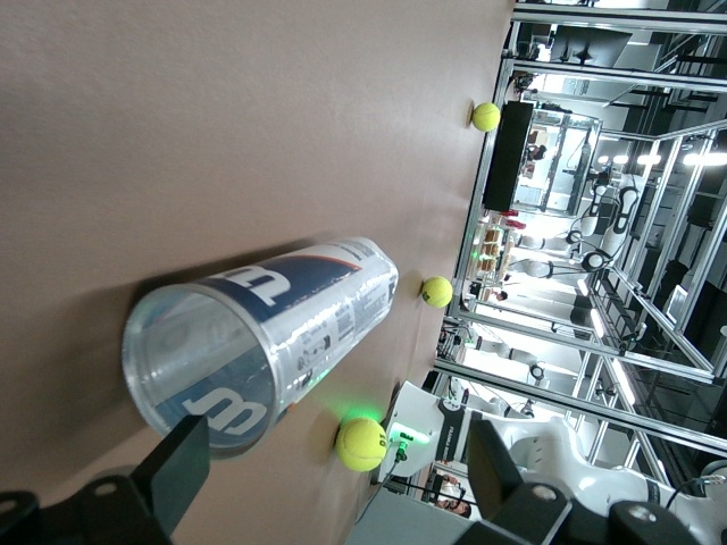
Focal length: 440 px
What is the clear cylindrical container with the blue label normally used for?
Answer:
It is normally used for storing and carrying tennis balls.
The surface at (582, 470) and the can near (262, 340): which one is nearer to the camera?
Answer:
Should be the can near (262, 340).
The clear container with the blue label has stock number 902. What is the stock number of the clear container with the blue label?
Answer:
Its stock number is 902.
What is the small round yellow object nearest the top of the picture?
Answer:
It is a tennis ball.
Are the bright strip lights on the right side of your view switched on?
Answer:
Yes, the strip lights on the right are glowing brightly.
